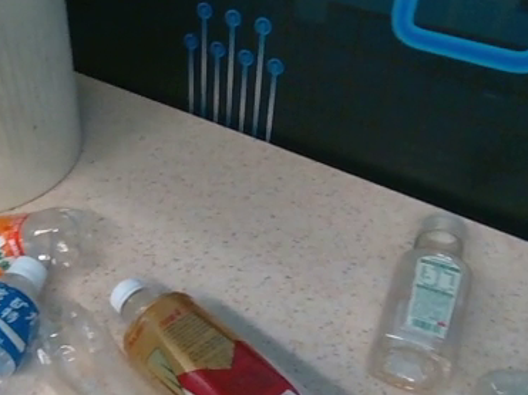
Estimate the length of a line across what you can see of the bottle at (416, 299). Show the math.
Real size ≈ 5.3 cm
Edge pixels: (388, 291), (463, 312)
Size in the image = √((463 - 388)² + (312 - 291)²) = 78 px
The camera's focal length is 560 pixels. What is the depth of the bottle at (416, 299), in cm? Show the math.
Distance = focal length × real size / size in the image = 560 × 5.3 / 78 = 38.1 cm
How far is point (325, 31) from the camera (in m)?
0.53
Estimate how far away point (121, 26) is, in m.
0.68
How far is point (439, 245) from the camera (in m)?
0.45
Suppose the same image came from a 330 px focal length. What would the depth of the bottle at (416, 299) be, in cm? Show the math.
Distance = focal length × real size / size in the image = 330 × 5.3 / 78 = 22.4 cm
